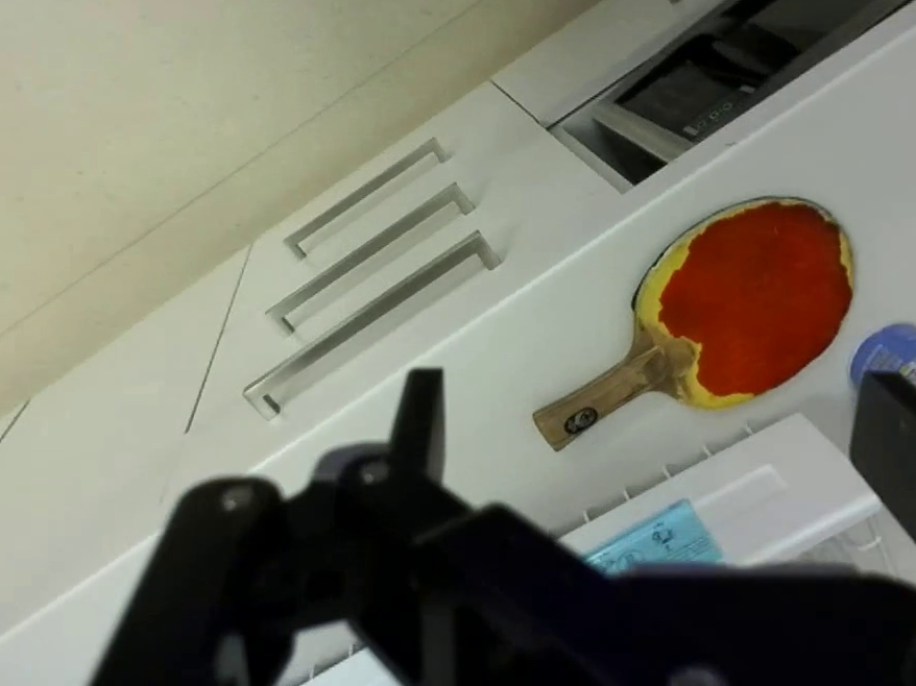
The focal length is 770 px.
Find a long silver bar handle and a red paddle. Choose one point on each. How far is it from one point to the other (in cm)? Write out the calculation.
Long silver bar handle: pixel (363, 329), depth ≈ 63.0 cm
Red paddle: pixel (760, 289), depth ≈ 53.9 cm
Difference in the image plane ≈ 29.7 cm
Depth difference = 63.0 - 53.9 = 9.1 cm
Total distance = √(difference in the image plane² + depth difference²) = √(29.7² + 9.1²) = 31.1 cm
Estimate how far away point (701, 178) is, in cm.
50.7
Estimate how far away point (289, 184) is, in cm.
141.4
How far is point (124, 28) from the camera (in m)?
1.25
